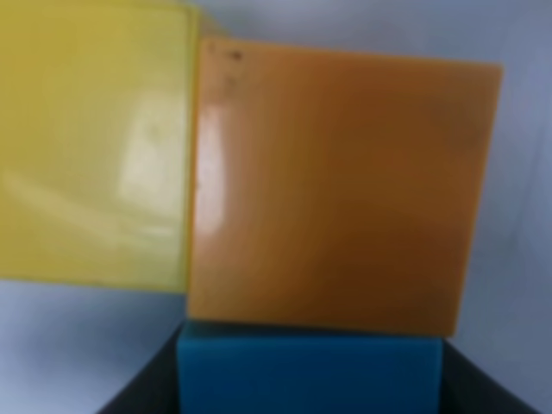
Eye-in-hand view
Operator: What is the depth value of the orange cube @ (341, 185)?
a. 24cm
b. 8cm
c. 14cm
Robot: b.
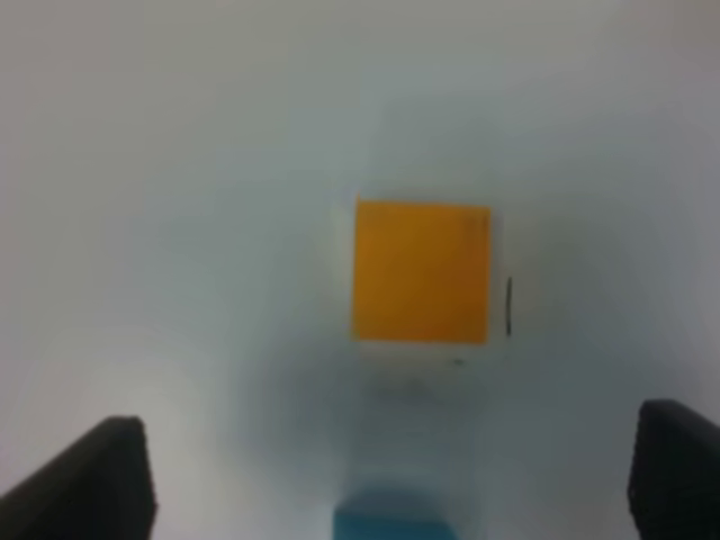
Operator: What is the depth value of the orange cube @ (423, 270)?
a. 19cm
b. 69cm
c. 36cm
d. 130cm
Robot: a.
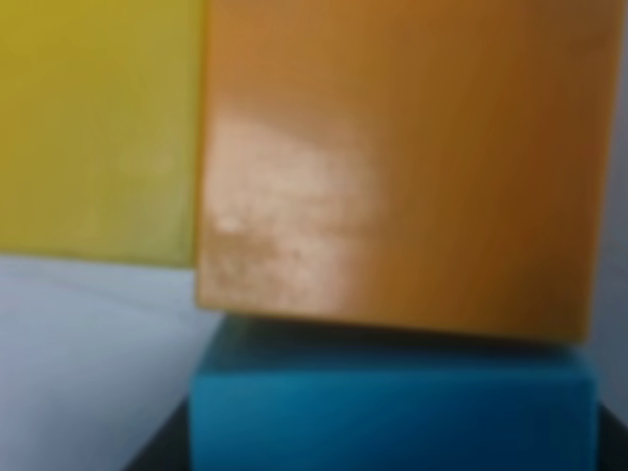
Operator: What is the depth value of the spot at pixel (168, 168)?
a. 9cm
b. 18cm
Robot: a.
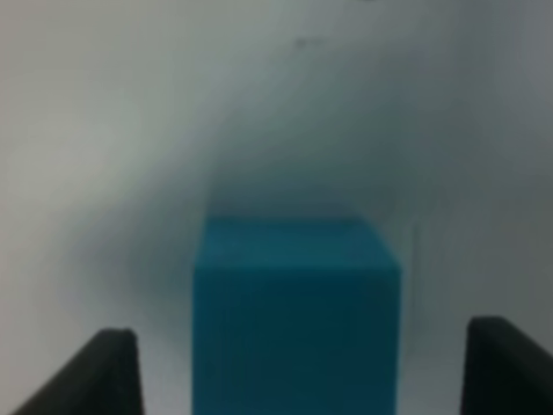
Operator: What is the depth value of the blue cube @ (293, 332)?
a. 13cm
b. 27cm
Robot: a.
